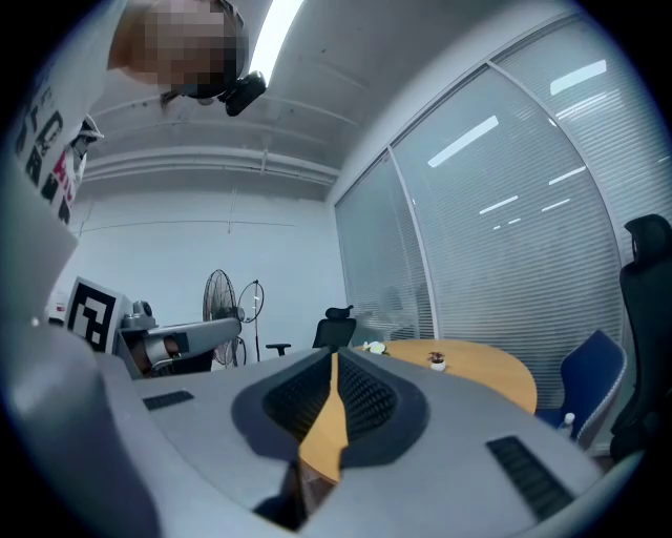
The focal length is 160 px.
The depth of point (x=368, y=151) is 1484 millimetres.
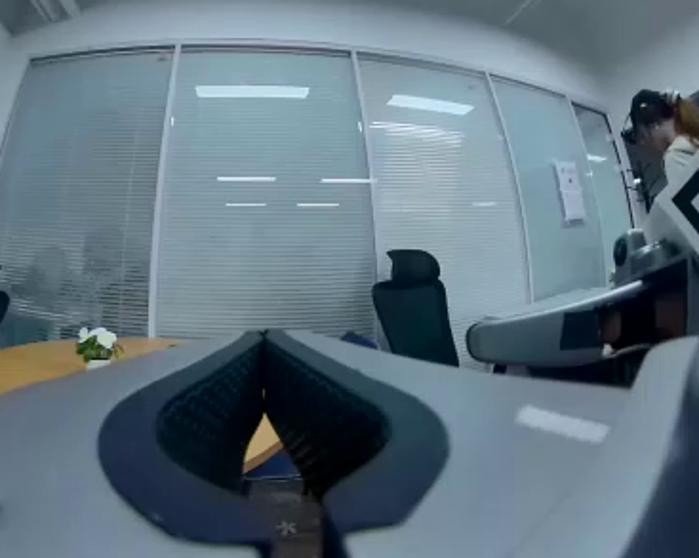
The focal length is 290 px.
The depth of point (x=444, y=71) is 1754 millimetres.
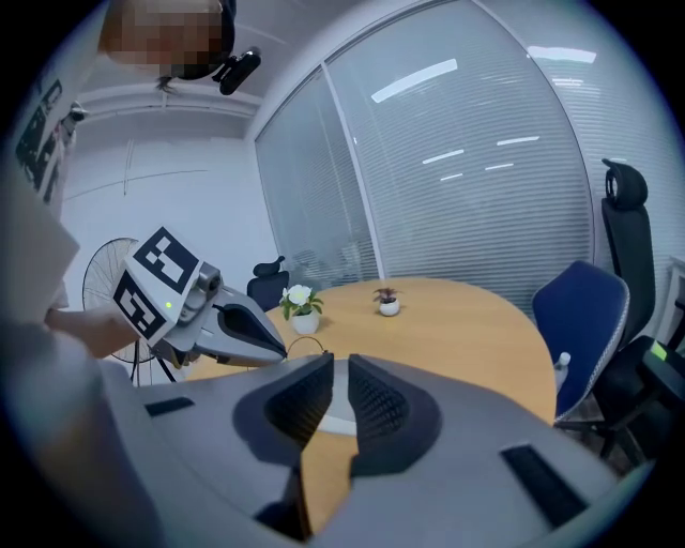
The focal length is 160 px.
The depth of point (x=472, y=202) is 565 millimetres.
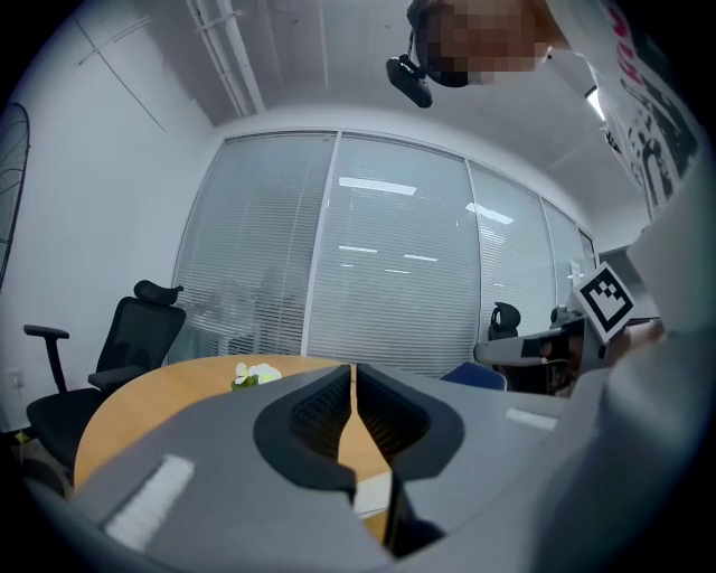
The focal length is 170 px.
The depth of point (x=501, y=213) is 1111 millimetres.
